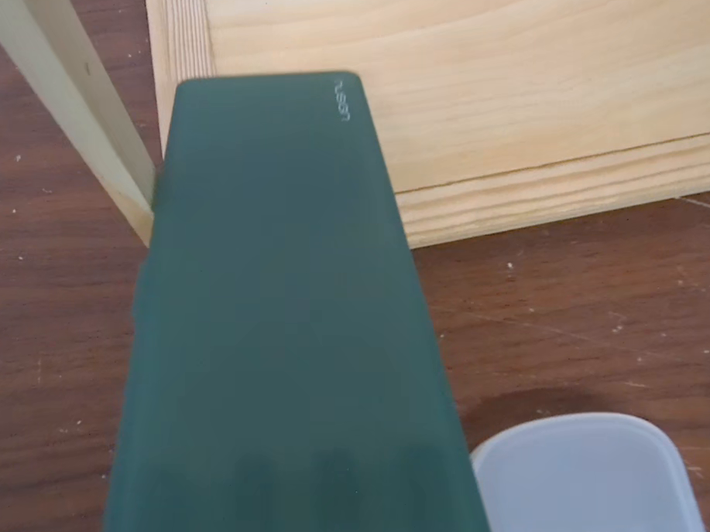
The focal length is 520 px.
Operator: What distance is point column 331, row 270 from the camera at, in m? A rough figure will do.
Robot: 0.13 m from the camera.
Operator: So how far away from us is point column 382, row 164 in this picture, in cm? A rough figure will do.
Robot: Roughly 16 cm.
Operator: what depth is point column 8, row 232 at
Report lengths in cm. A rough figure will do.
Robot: It's about 22 cm away.
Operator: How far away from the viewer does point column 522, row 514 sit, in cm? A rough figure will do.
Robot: 18 cm, roughly.
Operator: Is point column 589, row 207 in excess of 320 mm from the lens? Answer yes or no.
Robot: No
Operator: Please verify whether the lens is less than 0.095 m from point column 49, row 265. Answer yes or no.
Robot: No
